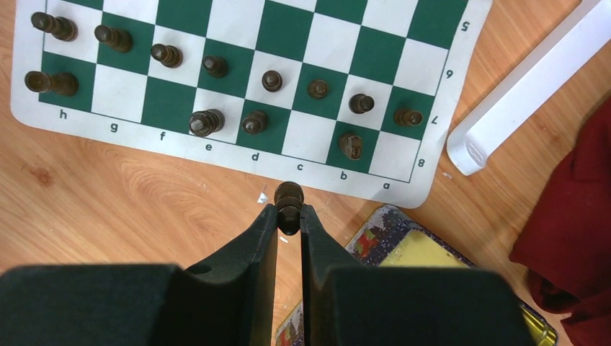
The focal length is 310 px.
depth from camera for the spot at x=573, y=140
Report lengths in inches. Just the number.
10.6
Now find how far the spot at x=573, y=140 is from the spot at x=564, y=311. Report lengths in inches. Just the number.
5.7
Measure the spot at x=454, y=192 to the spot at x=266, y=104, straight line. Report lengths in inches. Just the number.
7.0
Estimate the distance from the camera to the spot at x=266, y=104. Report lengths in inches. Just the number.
9.5
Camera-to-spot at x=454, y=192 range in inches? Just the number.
10.7
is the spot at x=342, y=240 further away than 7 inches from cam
yes
